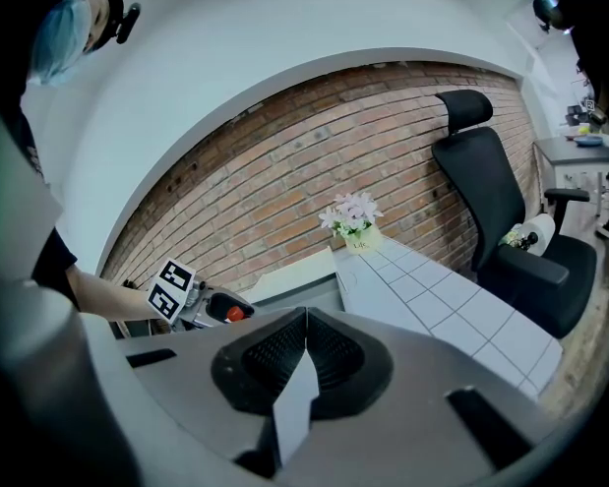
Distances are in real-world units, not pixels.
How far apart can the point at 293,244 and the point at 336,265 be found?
0.204m

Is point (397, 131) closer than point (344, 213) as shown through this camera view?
No

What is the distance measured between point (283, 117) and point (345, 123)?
9.75 inches

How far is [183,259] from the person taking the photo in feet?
2.184

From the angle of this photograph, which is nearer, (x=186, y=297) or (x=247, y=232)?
(x=186, y=297)

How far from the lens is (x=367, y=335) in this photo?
0.199 ft

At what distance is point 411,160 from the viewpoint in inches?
19.41

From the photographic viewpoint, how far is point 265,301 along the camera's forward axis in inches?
14.49

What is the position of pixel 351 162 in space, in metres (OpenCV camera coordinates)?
(0.183, -0.311, 0.515)

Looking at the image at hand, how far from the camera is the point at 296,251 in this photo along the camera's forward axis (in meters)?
0.617

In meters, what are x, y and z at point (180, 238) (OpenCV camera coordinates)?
(-0.638, -0.020, 0.636)

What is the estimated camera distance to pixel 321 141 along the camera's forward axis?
500 millimetres

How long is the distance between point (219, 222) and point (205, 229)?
0.093m

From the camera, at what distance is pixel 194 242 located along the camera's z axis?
0.636 m

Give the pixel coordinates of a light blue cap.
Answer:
[57,32]

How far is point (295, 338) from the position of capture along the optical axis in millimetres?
85

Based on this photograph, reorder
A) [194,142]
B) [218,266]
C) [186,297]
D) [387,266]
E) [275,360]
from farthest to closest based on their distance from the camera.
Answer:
[218,266] → [194,142] → [387,266] → [186,297] → [275,360]

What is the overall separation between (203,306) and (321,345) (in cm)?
25.3
